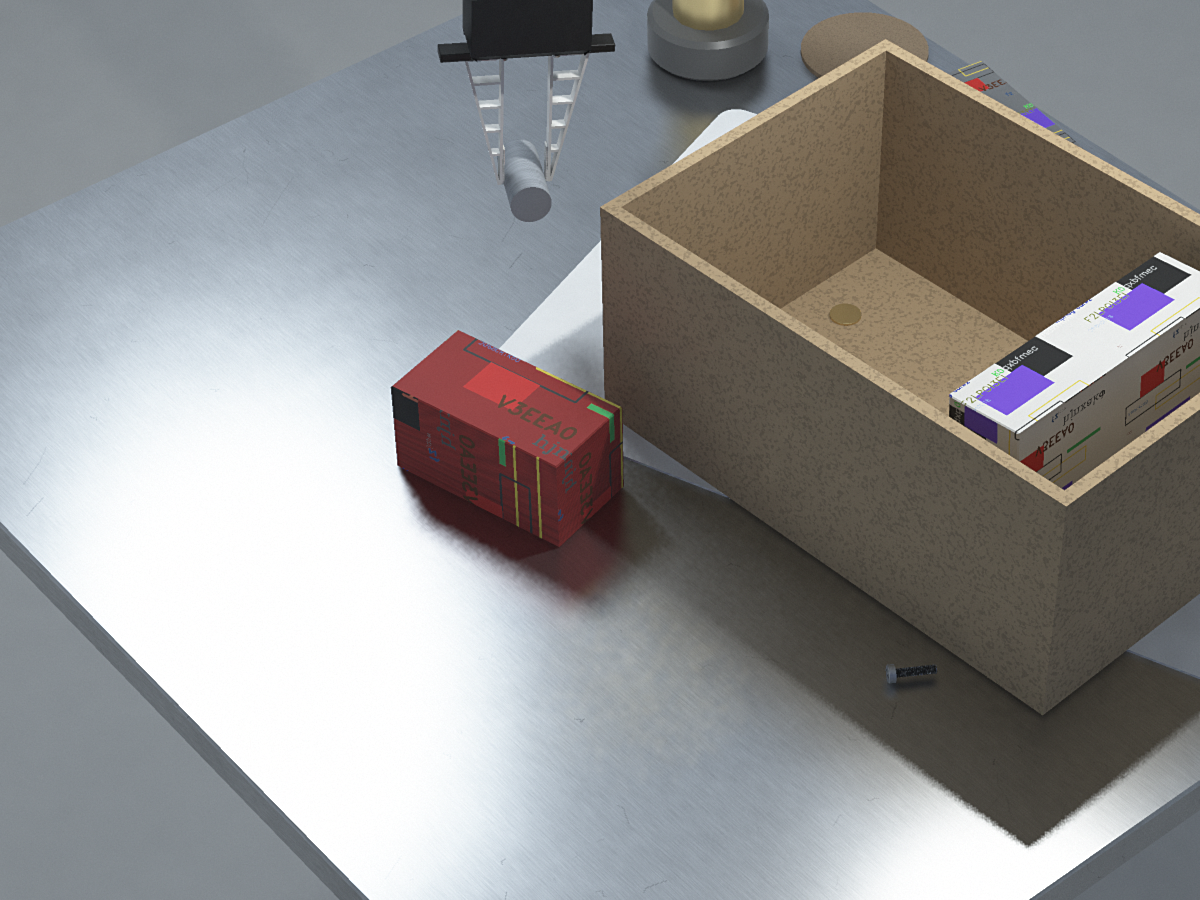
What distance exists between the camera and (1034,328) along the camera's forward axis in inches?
81.89

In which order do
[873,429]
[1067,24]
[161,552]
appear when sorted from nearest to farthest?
[873,429], [161,552], [1067,24]

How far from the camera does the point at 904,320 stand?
2110 mm

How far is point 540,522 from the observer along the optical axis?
6.413 feet

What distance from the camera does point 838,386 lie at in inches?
72.32

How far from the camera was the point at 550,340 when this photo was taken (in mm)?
2106

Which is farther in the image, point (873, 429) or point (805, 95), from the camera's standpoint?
point (805, 95)

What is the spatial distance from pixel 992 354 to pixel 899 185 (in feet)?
0.44

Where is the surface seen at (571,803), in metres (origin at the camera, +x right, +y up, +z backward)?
(-0.017, -0.205, -1.800)

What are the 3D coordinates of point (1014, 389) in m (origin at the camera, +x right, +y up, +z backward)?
(0.243, 0.035, -1.819)

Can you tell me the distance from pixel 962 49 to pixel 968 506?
1798mm

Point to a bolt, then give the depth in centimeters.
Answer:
[908, 671], 186.3 centimeters

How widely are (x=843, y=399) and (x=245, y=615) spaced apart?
0.39 metres

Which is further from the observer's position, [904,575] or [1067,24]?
[1067,24]

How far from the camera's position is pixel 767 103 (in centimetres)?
230.6

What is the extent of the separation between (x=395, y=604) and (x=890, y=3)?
1832 millimetres

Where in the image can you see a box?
(508, 437)

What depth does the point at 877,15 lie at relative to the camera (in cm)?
238.1

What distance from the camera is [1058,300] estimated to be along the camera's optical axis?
2047mm
